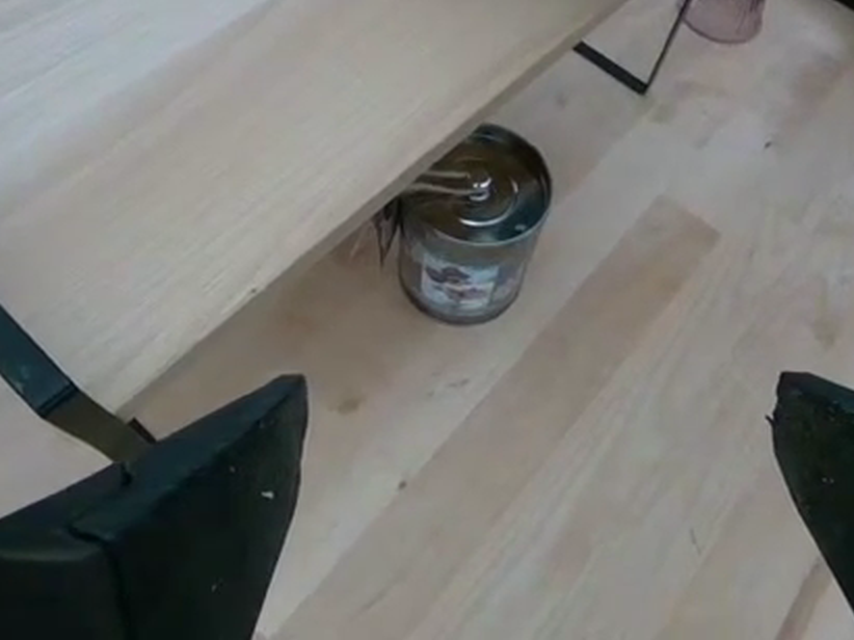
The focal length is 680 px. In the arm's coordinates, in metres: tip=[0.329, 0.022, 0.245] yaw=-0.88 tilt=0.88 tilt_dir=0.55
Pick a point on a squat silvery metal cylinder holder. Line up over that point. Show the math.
Squat silvery metal cylinder holder: pixel (476, 204)
Going straight down, the gripper lands at: (409, 571)
Gap right in the picture ≈ 0.018 m
Gap up in the picture ≈ 0.157 m
Picture right, in the arm's axes = (cos(yaw), sin(yaw)) = (cos(-0.88), sin(-0.88)) = (0.637, -0.771)
Picture up, in the arm's axes = (-sin(yaw), cos(yaw)) = (0.771, 0.637)
Move = gap right × picture right + gap up × picture up = 0.018 × (0.637, -0.771) + 0.157 × (0.771, 0.637) = (0.133, 0.086) m
Target = tip + move = (0.329, 0.022) + (0.133, 0.086) = (0.462, 0.108) m
Distance to move = √(0.133² + 0.086²) = 0.158 m
Lined up already (within 0.02 m)? 0.158 ≥ 0.02, so no
